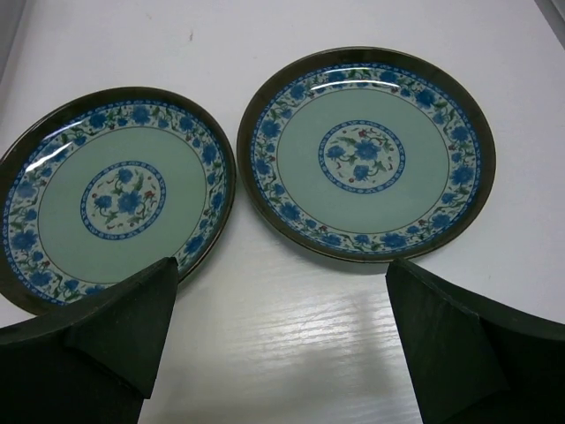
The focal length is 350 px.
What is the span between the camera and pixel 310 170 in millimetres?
216

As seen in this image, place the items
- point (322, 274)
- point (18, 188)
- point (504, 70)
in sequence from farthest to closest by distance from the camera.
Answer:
point (504, 70) > point (18, 188) > point (322, 274)

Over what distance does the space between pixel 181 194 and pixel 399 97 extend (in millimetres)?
157

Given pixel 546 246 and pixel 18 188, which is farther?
pixel 18 188

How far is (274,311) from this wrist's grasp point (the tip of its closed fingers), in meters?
0.046

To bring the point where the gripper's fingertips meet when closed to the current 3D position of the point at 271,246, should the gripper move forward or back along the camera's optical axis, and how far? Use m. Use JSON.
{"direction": "forward", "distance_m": 0.049}

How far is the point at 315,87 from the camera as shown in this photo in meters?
0.236

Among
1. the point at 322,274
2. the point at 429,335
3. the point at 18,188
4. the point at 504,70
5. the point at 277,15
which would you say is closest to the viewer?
the point at 429,335

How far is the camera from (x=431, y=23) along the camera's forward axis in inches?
10.38

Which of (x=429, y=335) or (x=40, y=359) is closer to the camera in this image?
(x=40, y=359)

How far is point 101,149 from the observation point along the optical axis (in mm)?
229

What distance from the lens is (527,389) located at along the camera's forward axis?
0.065 meters

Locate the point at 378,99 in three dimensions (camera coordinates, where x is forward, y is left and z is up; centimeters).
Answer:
(23.3, -6.0, 7.9)

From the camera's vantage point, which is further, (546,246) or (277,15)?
(277,15)

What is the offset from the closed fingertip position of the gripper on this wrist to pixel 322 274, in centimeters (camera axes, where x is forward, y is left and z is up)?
(4.2, -2.1, -1.0)

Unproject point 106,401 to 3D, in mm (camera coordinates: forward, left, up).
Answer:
(89, 47, -48)

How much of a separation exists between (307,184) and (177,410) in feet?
0.455

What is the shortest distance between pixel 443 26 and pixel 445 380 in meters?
0.262

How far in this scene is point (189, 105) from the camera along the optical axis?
0.733ft

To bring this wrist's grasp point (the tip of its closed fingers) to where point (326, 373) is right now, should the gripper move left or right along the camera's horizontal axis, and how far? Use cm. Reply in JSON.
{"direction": "right", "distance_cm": 2.1}

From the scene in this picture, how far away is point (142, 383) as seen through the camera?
112mm

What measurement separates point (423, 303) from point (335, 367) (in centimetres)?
7.9

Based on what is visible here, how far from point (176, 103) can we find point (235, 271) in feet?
0.388

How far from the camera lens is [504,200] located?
0.203 metres

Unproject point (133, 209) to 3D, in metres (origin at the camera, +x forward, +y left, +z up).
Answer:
(0.211, 0.094, 0.004)

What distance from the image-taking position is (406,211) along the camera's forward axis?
0.660 feet

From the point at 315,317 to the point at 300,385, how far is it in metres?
0.033
